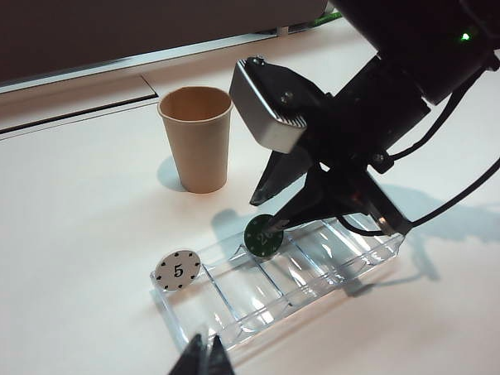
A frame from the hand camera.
Question: How should I move, left or right, to get my gripper in line with the tan paper cup?
Answer: Left.

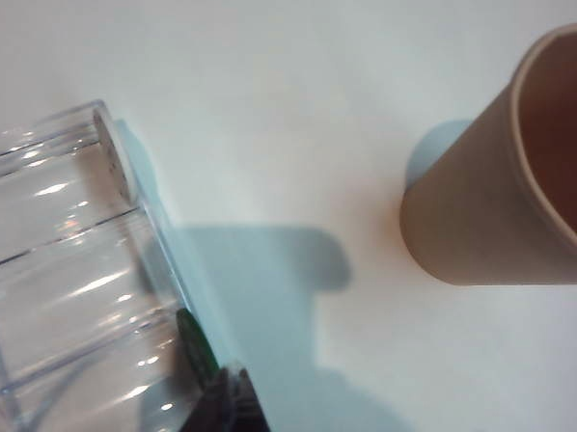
Question: How should I move, left or right, to get my gripper in line with the paper cup?
Answer: Right.

